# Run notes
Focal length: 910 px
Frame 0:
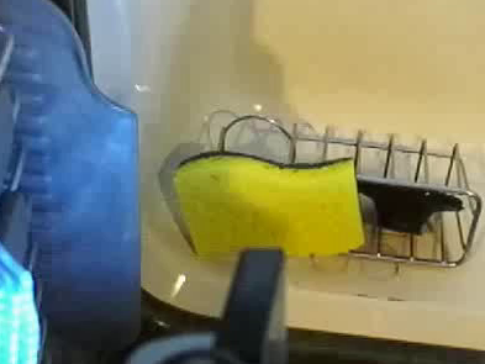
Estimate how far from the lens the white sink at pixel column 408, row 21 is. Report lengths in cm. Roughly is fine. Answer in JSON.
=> {"answer_cm": 68}
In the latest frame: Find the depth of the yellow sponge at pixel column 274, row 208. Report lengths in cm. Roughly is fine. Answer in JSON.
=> {"answer_cm": 59}
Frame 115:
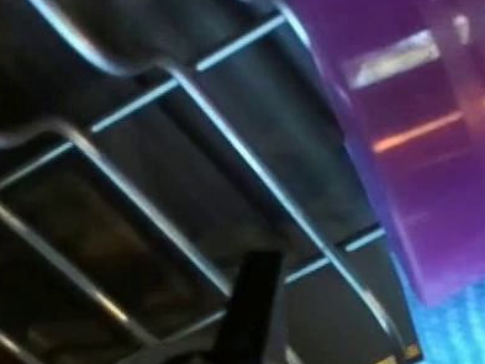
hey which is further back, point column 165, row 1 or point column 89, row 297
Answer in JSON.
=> {"answer": "point column 89, row 297"}
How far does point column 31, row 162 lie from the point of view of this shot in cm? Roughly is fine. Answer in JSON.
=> {"answer_cm": 24}
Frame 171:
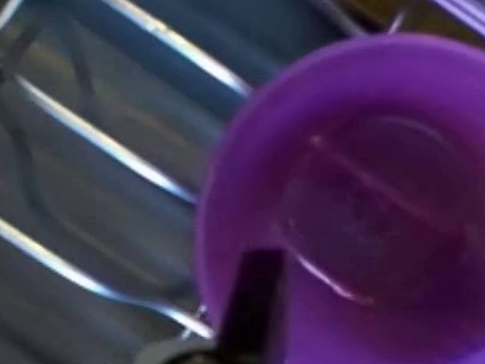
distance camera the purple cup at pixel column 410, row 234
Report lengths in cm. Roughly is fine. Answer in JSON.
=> {"answer_cm": 25}
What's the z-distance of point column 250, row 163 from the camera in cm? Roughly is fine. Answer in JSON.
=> {"answer_cm": 20}
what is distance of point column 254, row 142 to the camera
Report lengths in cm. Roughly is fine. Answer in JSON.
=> {"answer_cm": 19}
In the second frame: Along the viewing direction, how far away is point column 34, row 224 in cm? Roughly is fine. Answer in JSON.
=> {"answer_cm": 25}
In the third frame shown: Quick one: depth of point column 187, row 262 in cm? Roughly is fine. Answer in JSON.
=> {"answer_cm": 27}
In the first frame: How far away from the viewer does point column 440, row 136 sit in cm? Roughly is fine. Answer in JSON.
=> {"answer_cm": 73}
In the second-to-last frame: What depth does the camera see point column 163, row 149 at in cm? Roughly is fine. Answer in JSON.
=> {"answer_cm": 24}
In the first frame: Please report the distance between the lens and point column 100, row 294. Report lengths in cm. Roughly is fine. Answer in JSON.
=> {"answer_cm": 55}
